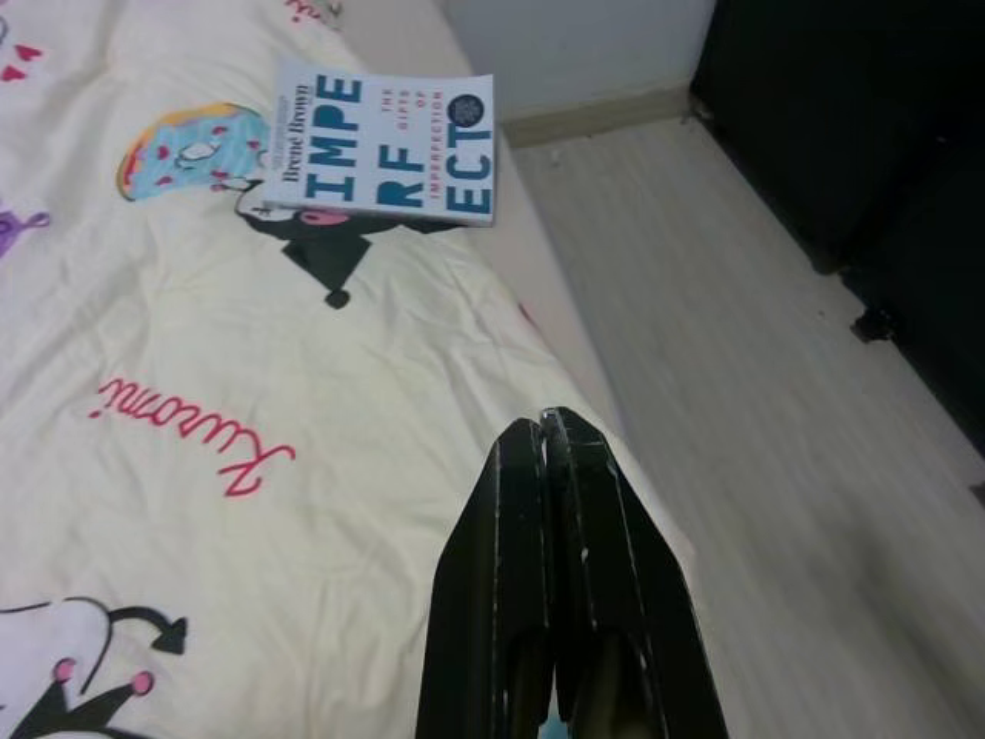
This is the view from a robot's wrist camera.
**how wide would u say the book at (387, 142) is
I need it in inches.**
About 7.7 in.

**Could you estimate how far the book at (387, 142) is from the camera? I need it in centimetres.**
About 56.1 cm.

